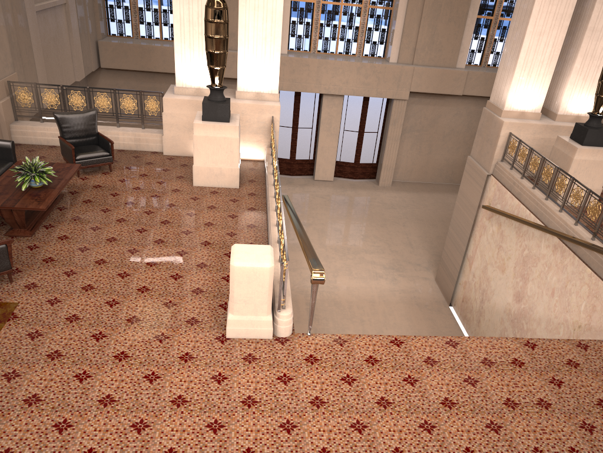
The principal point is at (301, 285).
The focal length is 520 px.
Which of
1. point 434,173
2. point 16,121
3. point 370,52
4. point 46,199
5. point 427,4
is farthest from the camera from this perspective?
point 434,173

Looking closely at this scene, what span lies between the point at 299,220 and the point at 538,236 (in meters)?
3.88

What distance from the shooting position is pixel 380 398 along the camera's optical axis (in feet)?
14.6

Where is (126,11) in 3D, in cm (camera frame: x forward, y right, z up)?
(1445, -488, 764)

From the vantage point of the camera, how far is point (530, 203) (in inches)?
327

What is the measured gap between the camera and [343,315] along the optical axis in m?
10.6

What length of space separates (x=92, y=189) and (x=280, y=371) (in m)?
4.62

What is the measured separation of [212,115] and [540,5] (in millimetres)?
5646

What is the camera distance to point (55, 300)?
5.22 m

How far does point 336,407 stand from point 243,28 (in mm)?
6611

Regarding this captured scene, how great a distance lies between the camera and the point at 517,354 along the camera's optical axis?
513 centimetres

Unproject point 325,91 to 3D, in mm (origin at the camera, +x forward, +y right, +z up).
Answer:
(15044, 709, 5629)

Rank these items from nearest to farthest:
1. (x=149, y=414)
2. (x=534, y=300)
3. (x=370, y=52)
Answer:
1. (x=149, y=414)
2. (x=534, y=300)
3. (x=370, y=52)

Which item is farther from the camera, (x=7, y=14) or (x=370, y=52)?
(x=370, y=52)

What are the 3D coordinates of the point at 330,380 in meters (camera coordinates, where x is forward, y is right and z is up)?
(4.57, 0.26, -0.83)

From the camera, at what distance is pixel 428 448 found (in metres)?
4.03

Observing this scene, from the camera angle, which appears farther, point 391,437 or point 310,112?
point 310,112

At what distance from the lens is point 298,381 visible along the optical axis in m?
4.53

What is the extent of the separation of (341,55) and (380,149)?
309cm

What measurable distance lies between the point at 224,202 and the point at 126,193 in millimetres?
1422

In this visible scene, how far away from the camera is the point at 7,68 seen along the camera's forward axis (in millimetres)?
8778

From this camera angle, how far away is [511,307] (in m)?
8.74

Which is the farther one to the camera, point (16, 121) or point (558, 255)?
point (16, 121)
